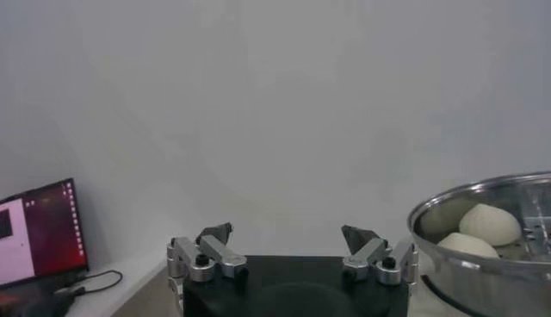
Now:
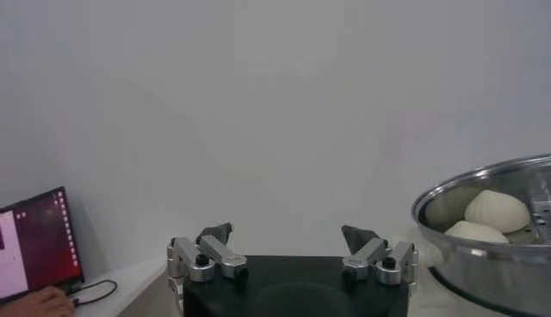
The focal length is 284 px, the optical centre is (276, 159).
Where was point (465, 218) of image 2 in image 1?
[459, 229]
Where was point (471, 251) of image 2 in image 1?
[461, 263]
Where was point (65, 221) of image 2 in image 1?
[73, 212]
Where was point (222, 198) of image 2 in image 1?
[226, 197]
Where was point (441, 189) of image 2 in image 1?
[437, 200]
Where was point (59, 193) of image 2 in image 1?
[68, 184]
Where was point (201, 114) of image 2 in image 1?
[209, 115]
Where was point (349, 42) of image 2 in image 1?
[357, 52]
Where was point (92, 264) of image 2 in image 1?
[98, 254]
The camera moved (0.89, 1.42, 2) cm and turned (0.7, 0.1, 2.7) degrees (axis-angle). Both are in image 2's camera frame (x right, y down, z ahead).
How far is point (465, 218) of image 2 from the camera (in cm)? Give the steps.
Match in image 1: (459, 229)
Lens distortion: small
Without the rotation = (459, 229) rotated by (-0.7, -0.1, -2.7) degrees = (462, 224)
Disparity in y = 224 − 218 = 6 px, too small to triangulate
Depth ≈ 43.4 cm
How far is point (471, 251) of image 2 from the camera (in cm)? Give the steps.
Match in image 1: (461, 263)
Lens distortion: small
Without the rotation = (461, 263) rotated by (-0.7, -0.1, -2.7) degrees = (466, 258)
Disparity in y = 258 − 251 = 7 px, too small to triangulate
Depth ≈ 27.4 cm
